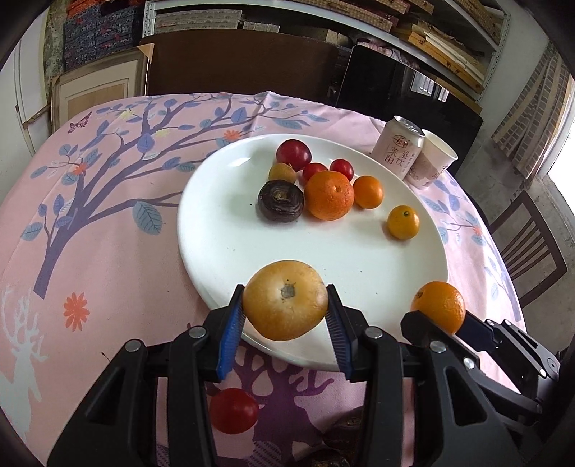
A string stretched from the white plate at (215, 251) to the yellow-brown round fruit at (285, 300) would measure 8.6 cm.
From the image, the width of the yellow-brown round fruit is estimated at 4.1 cm.
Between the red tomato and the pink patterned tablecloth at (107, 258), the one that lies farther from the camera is the pink patterned tablecloth.
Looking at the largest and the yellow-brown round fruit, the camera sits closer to the yellow-brown round fruit.
